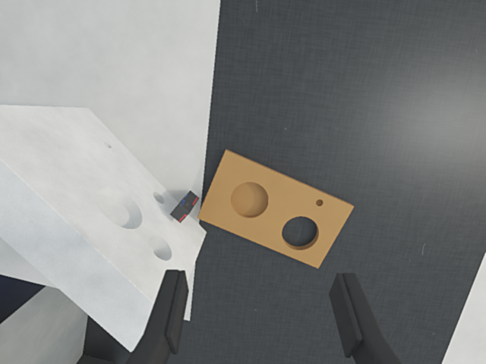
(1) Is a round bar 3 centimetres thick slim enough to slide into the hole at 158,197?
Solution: no
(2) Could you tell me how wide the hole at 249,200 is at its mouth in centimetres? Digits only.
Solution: 5
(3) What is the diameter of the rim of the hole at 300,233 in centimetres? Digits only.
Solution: 5
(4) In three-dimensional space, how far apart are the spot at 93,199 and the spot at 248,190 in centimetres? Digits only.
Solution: 17
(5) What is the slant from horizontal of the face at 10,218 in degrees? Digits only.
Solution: 0
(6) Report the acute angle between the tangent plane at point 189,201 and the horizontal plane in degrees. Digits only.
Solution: 90
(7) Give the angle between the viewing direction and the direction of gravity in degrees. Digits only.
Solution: 14
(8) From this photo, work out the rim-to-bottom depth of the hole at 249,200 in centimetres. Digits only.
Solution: 1
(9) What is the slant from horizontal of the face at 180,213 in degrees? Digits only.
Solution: 0
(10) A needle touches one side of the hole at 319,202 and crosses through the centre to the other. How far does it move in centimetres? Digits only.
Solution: 1
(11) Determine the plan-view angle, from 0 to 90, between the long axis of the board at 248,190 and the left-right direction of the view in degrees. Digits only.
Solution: 24
